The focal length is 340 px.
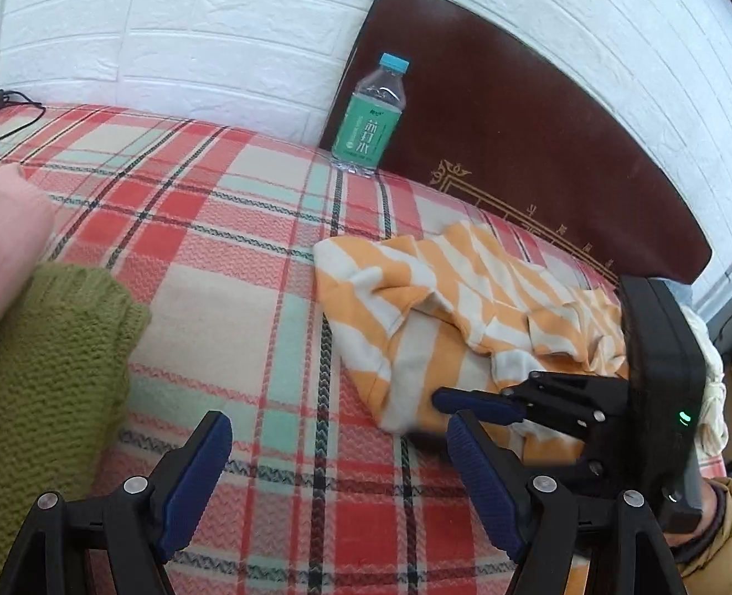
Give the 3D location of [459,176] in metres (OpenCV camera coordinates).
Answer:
(0.133, -0.170, 0.447)

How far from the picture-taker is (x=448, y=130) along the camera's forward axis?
0.402 m

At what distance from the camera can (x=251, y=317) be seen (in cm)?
19.9

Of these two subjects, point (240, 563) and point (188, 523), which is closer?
point (188, 523)

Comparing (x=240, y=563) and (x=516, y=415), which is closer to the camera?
(x=240, y=563)

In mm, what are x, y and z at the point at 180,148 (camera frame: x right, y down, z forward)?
(-191, -163, 297)

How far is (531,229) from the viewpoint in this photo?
49.6 centimetres

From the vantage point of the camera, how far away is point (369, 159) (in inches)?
15.08

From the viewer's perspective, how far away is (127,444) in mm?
121

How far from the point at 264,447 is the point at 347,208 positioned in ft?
0.760

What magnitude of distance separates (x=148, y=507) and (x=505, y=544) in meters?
0.084

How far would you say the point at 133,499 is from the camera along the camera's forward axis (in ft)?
0.177

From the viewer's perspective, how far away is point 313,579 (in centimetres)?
11.4

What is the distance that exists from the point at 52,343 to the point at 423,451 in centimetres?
19.6

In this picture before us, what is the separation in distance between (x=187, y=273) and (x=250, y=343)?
67mm

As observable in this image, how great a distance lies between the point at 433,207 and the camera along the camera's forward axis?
0.392m

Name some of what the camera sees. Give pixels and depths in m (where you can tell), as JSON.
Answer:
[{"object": "dark headboard", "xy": [516, 141], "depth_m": 0.402}, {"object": "plaid bedcover", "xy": [206, 324], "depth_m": 0.184}, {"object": "water bottle", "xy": [370, 116]}]

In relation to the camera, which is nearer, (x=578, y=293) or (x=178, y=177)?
(x=178, y=177)
